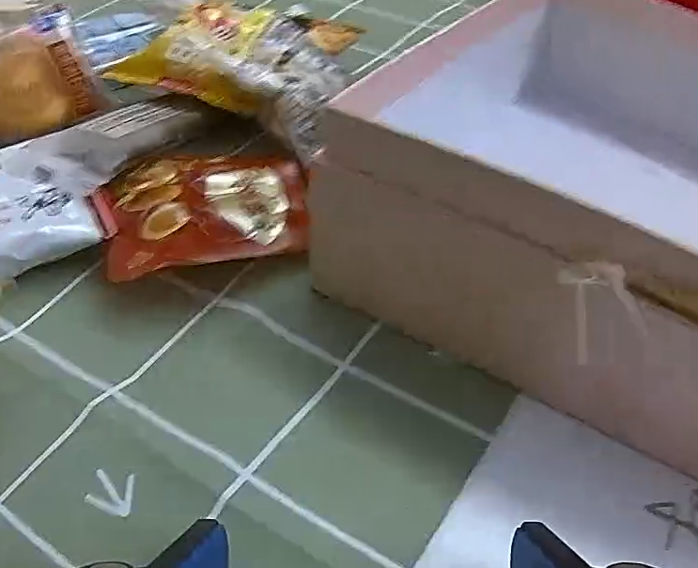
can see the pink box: yes
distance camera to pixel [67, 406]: 187 mm
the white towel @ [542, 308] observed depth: not found
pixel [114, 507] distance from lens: 165 mm
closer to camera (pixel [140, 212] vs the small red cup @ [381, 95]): no small red cup visible
